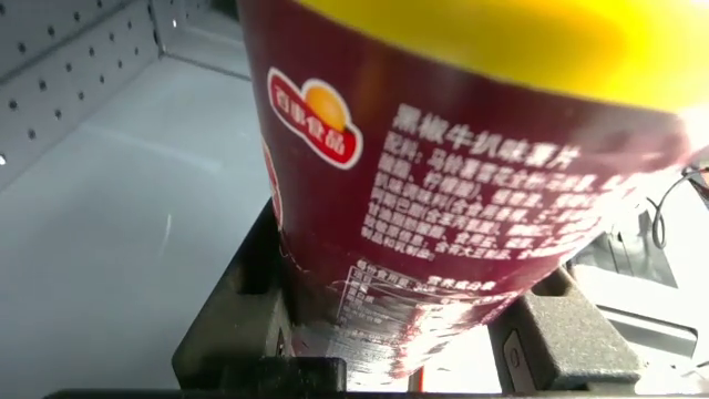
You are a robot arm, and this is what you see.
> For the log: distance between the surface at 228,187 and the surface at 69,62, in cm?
approx. 10.7 cm
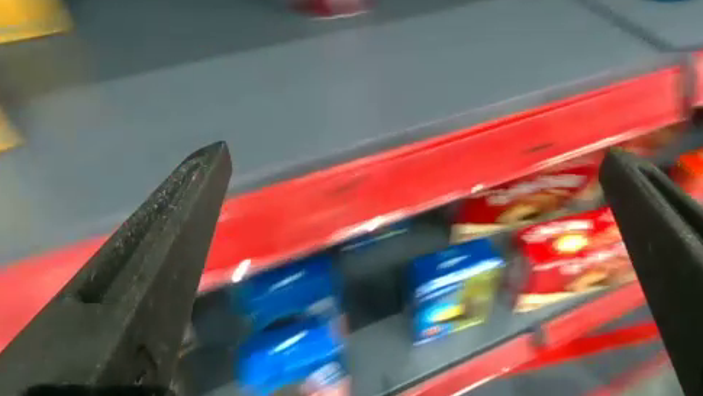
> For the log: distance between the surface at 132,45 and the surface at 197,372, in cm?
approx. 39.1 cm
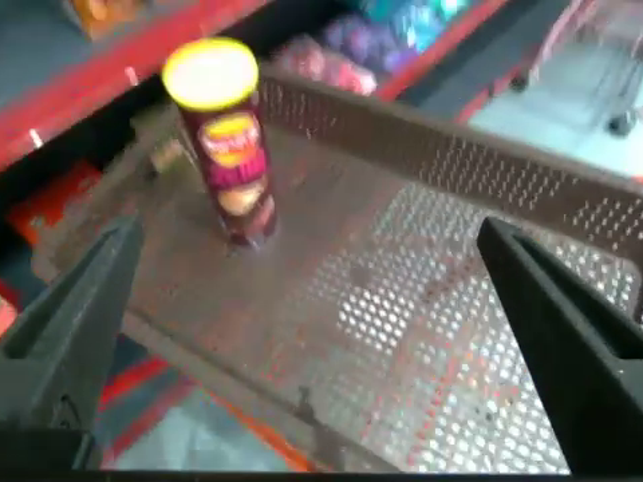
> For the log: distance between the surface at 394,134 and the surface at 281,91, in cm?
approx. 13.7 cm
